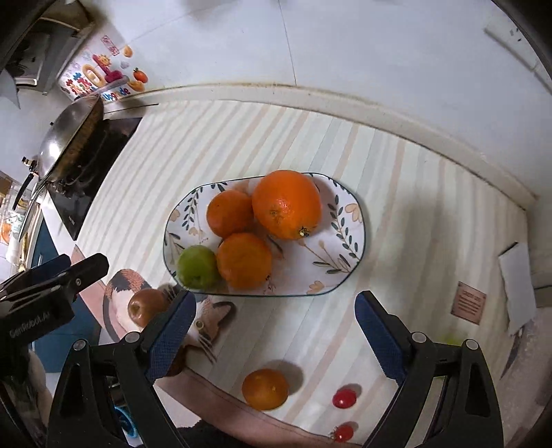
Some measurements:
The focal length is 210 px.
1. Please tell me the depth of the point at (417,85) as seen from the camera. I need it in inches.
Approximately 7.7 inches.
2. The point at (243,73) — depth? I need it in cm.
Approximately 32.0 centimeters.
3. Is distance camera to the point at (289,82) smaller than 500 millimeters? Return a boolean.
True
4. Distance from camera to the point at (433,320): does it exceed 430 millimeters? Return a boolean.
False
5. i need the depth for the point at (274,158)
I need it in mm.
Approximately 326 millimeters.
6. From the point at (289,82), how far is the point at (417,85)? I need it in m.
Approximately 0.218 meters.
